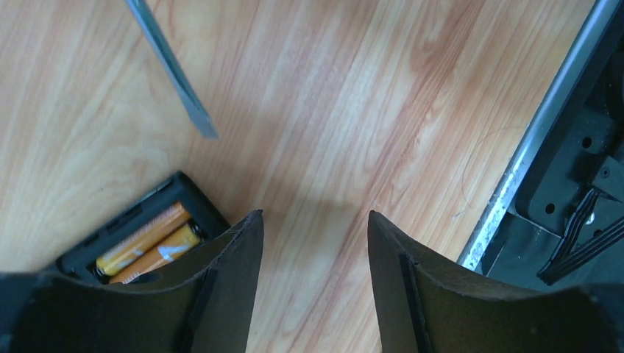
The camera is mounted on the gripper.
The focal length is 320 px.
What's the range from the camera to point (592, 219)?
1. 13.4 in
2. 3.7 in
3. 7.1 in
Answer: 3
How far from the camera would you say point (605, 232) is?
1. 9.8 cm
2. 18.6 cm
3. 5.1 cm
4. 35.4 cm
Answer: 2
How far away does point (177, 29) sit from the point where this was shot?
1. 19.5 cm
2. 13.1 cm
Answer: 2
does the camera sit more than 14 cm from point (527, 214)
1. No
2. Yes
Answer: 2
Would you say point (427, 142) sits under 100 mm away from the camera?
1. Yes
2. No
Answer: 2
